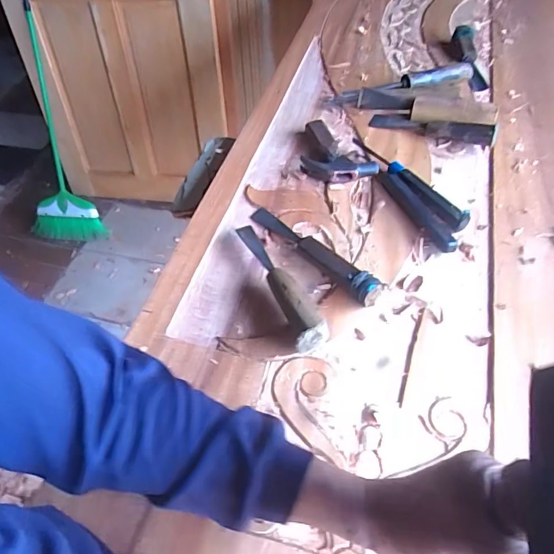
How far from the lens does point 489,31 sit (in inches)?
36.14

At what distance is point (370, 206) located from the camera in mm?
626

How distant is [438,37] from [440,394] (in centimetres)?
77.4

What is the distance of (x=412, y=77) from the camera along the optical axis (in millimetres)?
778

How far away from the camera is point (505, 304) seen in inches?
20.29

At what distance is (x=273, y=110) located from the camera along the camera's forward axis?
0.80m

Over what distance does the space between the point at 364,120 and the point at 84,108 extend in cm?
147.7

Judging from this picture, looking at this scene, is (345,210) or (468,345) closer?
(468,345)

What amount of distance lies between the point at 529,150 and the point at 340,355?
0.46 m

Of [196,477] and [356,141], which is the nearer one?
[196,477]

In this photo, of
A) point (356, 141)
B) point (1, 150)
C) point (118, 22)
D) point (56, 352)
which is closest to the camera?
point (56, 352)

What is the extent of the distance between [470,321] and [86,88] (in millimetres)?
1780

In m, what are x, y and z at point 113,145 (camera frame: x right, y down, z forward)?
(-0.710, -0.571, 1.908)

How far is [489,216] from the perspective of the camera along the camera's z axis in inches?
23.88

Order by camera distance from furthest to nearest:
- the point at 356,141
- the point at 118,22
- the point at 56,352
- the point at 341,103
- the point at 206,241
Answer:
the point at 118,22 → the point at 341,103 → the point at 356,141 → the point at 206,241 → the point at 56,352

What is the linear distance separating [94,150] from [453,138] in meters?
1.66

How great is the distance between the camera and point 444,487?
28.2 centimetres

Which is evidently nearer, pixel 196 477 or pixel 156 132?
pixel 196 477

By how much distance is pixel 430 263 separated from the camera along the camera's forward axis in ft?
1.85

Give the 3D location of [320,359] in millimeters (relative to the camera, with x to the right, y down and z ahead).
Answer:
(48, 91, 486)

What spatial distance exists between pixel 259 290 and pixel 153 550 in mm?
293

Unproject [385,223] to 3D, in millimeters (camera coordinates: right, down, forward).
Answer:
(146, -72, 600)

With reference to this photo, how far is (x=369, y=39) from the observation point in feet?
3.00
